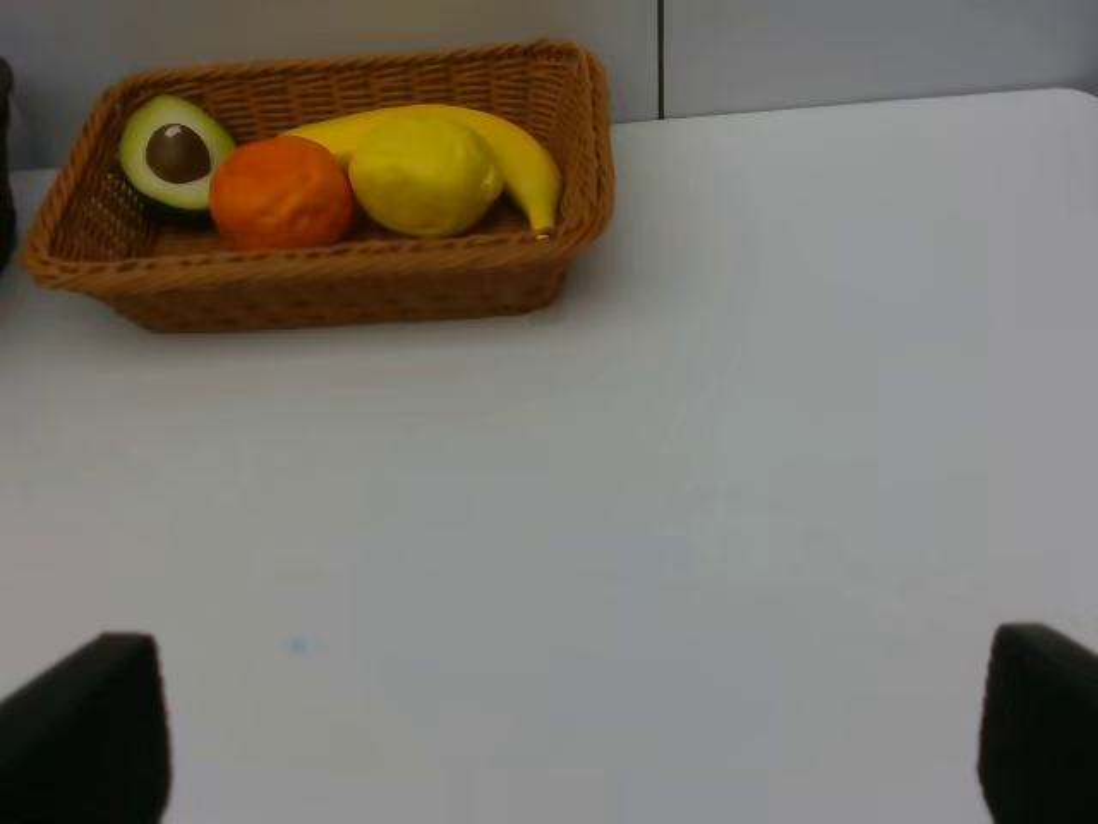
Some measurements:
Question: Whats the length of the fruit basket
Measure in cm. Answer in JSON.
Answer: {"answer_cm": 29.6}

